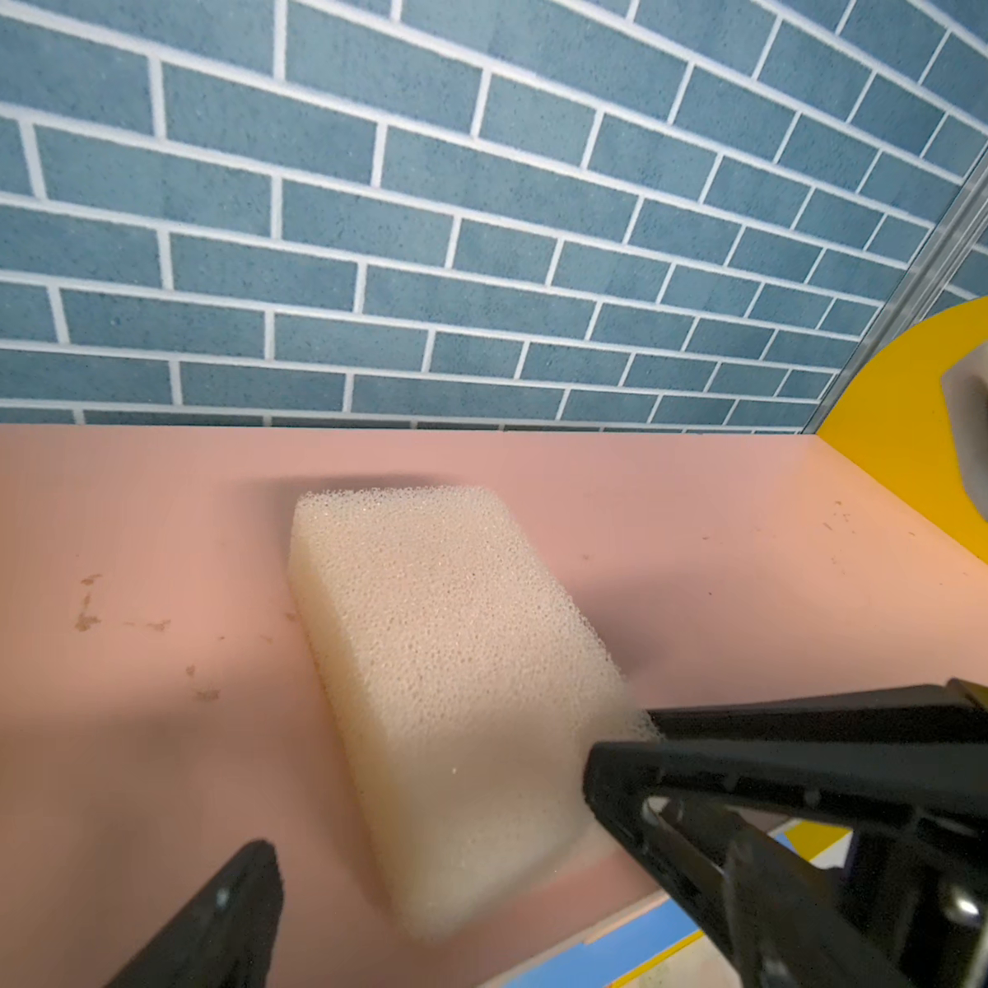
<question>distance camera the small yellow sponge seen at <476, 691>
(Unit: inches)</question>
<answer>5.3 in</answer>
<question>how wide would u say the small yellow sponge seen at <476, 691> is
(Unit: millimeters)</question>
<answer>75 mm</answer>
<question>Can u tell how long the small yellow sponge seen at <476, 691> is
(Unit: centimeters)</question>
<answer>10.8 cm</answer>
